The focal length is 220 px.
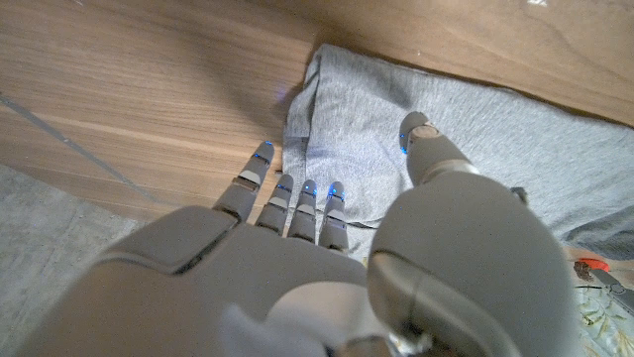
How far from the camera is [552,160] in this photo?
18.4 cm

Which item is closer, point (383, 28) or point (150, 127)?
point (383, 28)

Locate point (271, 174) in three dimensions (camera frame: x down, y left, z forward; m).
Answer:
(-0.014, 0.063, 0.283)

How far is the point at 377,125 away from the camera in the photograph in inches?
6.80

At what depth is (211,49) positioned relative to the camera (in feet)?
0.460

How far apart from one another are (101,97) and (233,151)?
0.377 feet

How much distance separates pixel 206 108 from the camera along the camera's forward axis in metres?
0.190

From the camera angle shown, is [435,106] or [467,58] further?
[435,106]

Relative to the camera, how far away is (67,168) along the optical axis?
1.187 ft

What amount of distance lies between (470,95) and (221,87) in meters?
0.176

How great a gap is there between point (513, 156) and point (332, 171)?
159mm

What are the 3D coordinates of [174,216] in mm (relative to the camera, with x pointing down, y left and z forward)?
(9, 44, 66)

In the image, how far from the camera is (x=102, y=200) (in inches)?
20.70

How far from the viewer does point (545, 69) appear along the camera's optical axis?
12.6 cm

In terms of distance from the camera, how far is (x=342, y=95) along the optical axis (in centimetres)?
15.6

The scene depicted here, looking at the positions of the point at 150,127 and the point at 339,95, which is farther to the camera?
the point at 150,127

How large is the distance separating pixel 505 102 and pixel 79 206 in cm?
81.6

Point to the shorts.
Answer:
(346, 118)
